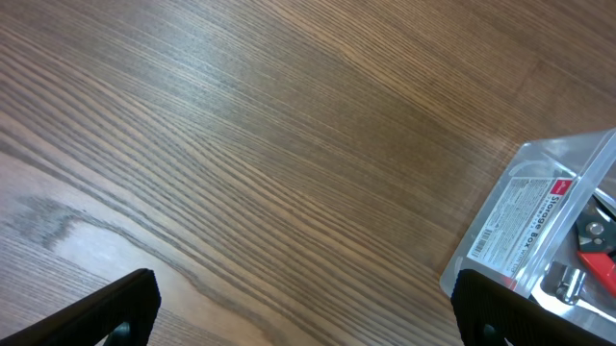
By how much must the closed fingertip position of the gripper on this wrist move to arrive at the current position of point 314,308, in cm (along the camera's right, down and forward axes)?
(0.6, 9.0, 19.2)

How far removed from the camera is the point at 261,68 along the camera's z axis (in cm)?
27.0

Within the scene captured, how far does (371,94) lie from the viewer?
10.98 inches

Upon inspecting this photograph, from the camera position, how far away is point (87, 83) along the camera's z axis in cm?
26.0

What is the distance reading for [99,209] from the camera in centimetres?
26.7

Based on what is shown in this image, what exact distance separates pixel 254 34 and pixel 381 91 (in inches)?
4.80

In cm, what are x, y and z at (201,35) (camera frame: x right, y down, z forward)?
(-9.2, -11.9, 26.5)

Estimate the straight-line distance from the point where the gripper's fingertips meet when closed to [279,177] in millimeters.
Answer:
186

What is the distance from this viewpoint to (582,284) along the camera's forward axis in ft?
0.99

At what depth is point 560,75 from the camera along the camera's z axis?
0.29 meters

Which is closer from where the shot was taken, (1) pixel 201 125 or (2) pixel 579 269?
(1) pixel 201 125

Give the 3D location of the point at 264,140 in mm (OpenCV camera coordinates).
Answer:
(-39, -29, 274)

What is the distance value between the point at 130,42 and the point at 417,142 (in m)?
0.26

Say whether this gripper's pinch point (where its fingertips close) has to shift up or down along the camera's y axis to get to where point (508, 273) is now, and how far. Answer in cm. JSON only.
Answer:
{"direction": "down", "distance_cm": 3.6}

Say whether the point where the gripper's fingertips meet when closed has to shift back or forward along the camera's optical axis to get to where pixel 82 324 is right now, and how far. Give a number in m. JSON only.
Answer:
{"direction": "back", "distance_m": 0.030}

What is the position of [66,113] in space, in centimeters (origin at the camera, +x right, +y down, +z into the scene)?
(-20.4, -5.1, 26.0)

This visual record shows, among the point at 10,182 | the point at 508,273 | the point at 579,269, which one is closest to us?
the point at 508,273

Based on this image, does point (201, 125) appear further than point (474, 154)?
No

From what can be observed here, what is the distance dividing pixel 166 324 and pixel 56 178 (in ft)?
0.52

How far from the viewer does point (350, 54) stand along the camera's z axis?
0.904 ft

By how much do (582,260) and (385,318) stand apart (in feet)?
0.66

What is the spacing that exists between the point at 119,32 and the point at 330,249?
0.854ft

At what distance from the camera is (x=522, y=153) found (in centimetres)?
28.2

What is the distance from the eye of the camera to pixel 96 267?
269mm

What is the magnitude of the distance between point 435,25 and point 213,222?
266mm

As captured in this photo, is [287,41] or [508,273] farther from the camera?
[287,41]

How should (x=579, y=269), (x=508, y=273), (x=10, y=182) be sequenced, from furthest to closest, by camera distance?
1. (x=579, y=269)
2. (x=10, y=182)
3. (x=508, y=273)
